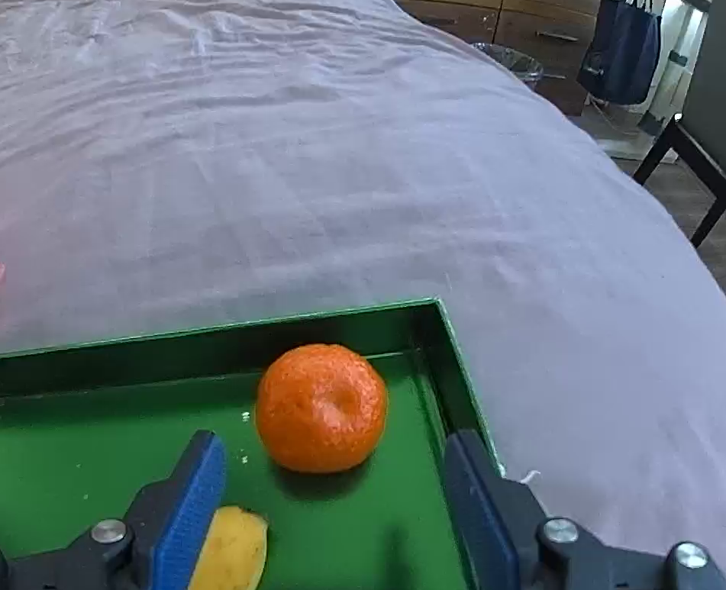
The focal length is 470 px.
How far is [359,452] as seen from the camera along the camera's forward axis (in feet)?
0.50

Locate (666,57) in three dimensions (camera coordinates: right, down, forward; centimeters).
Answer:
(103.8, -81.1, 119.6)

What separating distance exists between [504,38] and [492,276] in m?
1.39

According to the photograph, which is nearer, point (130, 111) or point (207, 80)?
point (130, 111)

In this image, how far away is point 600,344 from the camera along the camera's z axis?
0.703ft

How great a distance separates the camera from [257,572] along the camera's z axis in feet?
0.40

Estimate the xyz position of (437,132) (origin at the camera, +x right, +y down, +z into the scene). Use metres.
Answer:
(0.057, -0.122, 0.337)

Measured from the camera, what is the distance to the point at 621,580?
0.203ft

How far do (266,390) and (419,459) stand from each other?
64 mm

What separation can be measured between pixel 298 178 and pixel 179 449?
0.568ft

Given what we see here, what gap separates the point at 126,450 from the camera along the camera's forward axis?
0.16 meters

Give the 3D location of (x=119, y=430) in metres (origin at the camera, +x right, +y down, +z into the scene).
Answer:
(-0.099, 0.055, 0.167)

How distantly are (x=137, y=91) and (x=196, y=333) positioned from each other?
30.6 cm

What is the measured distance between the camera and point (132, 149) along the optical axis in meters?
0.29

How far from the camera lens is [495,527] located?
77mm

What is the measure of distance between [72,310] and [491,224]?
0.758 feet

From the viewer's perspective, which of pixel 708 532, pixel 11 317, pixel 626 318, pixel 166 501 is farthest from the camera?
pixel 626 318

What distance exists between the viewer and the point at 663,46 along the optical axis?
1.17 m

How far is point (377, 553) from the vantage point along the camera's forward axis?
14.7 centimetres

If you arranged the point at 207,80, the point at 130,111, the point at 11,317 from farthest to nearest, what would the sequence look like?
1. the point at 207,80
2. the point at 130,111
3. the point at 11,317

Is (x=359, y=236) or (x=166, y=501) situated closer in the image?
(x=166, y=501)

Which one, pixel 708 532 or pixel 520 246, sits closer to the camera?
pixel 708 532

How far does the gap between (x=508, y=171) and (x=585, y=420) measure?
0.616 ft
